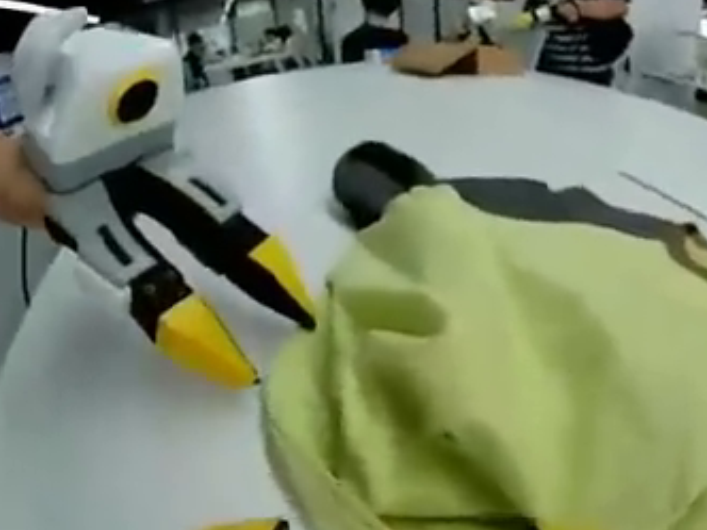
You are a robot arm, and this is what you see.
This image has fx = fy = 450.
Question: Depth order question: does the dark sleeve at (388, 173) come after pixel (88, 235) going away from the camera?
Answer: yes

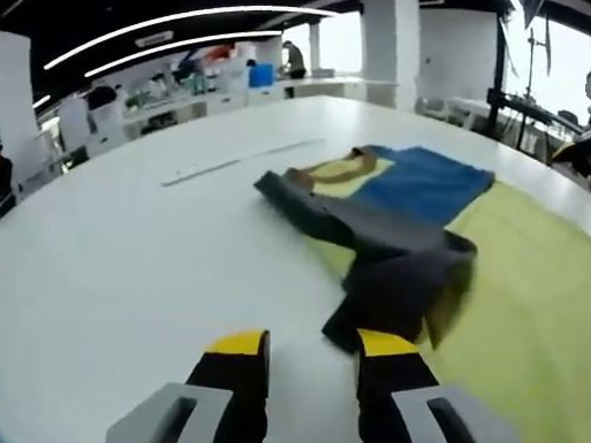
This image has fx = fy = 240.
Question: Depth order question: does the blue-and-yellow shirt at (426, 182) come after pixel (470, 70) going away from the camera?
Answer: no

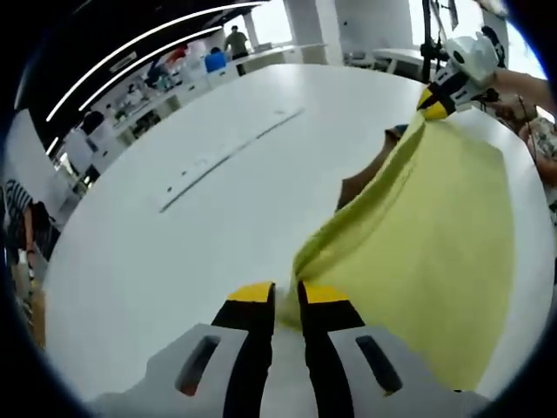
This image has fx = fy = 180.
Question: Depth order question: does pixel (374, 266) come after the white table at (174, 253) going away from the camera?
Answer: no

